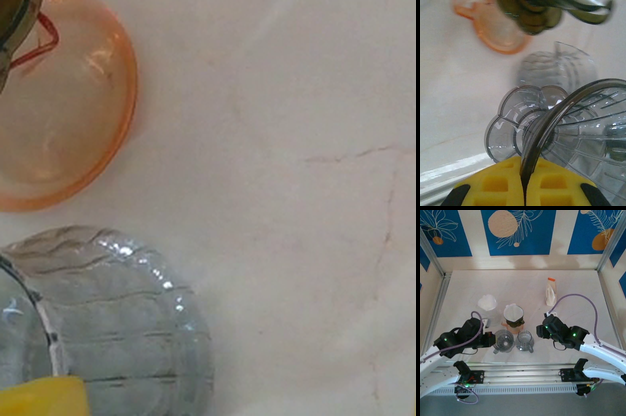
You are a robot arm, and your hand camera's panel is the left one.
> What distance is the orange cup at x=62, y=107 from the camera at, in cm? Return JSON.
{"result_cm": 28.2}
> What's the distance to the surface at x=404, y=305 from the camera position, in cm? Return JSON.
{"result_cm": 22.8}
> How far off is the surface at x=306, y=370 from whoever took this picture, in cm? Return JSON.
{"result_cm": 23.4}
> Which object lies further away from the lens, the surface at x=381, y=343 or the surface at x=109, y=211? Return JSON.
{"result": "surface at x=109, y=211"}
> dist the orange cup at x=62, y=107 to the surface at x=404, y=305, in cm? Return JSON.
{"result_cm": 16.8}
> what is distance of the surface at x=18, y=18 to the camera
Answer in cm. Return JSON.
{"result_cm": 19.2}
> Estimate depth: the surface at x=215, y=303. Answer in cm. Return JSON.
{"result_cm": 25.0}
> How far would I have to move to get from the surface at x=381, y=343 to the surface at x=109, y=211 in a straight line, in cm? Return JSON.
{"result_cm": 12.4}
